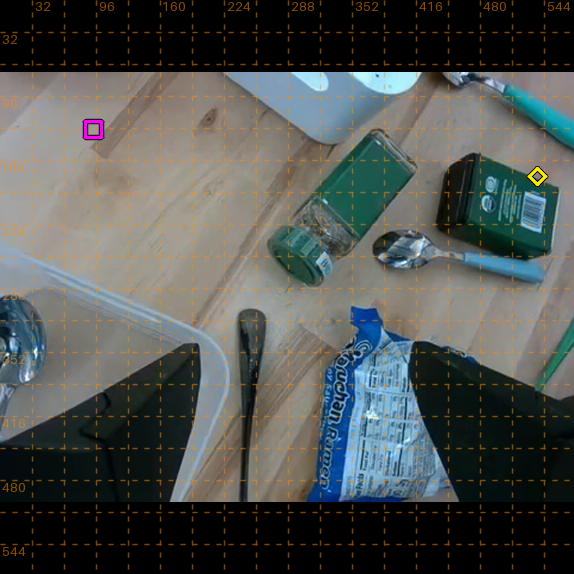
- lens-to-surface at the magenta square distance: 247 mm
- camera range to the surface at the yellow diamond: 347 mm
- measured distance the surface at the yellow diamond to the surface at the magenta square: 360 mm
